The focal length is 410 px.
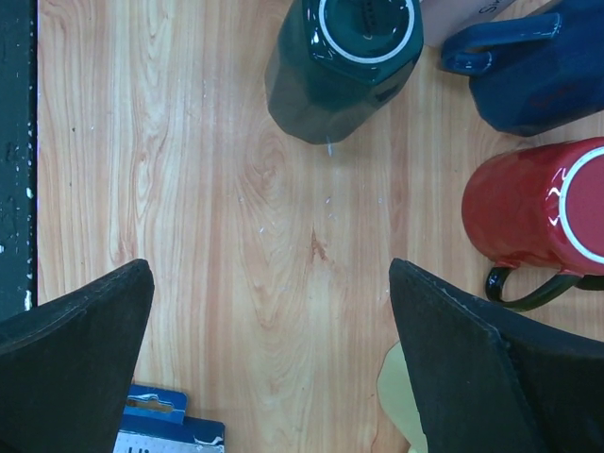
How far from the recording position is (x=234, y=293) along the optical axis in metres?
0.298

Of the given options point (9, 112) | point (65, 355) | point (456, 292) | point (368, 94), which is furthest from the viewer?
point (9, 112)

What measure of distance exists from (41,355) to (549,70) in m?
0.293

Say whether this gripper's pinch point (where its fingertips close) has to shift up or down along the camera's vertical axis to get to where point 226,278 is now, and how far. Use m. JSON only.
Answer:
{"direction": "down", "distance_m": 0.021}

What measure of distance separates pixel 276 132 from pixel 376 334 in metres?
0.171

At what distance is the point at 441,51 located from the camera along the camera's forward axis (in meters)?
0.296

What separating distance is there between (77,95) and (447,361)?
0.953 ft

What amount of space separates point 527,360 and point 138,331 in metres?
0.113

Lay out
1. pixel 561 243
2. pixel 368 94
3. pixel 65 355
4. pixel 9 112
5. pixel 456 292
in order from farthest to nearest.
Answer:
1. pixel 9 112
2. pixel 561 243
3. pixel 368 94
4. pixel 456 292
5. pixel 65 355

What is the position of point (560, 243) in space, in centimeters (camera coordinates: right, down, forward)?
(14.9, 1.0, 24.4)

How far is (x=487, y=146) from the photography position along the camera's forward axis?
326 mm

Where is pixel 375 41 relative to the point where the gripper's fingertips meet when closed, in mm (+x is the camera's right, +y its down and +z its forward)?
(51, -105, 45)

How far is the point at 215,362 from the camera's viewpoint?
0.973 ft

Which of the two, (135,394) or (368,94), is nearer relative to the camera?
(368,94)

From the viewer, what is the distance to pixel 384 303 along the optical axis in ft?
1.036

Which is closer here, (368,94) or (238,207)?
(368,94)

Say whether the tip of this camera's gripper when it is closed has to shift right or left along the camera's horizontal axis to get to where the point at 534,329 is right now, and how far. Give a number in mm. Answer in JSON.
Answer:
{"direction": "right", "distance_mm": 65}

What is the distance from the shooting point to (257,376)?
0.302 meters

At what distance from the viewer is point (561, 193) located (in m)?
0.241

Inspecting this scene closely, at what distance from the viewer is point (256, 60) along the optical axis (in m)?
0.296

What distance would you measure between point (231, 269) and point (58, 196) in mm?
134

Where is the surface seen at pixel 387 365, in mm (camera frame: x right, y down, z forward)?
(65, 107, 316)

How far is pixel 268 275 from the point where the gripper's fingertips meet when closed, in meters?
0.154

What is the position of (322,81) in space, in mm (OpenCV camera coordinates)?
(10, -73, 204)

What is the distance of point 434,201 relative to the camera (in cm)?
32.0

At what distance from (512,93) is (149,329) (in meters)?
0.305

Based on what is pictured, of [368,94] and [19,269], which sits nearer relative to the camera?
[368,94]
